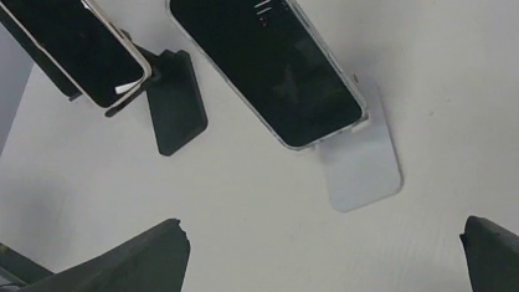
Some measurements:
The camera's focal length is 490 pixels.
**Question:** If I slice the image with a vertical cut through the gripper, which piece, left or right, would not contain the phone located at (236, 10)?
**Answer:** right

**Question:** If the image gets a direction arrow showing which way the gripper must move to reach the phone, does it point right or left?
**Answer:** left

